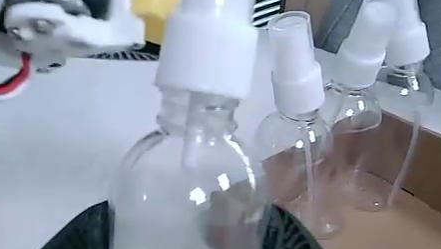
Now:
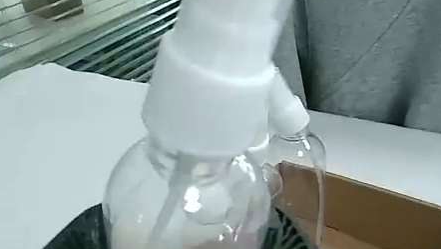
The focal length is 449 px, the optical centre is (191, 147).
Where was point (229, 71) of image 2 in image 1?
moved
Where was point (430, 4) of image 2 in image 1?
out of view
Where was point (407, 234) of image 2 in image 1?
out of view
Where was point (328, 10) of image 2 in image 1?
out of view
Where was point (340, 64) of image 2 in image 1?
out of view
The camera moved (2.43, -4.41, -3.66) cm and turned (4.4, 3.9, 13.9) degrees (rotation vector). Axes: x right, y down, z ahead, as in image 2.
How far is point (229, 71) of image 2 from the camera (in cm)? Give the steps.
In image 1: it moved, so can't triangulate
Estimated depth ≈ 8.8 cm
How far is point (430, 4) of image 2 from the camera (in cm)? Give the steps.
In image 1: out of view, so can't triangulate
Estimated depth ≈ 42.4 cm
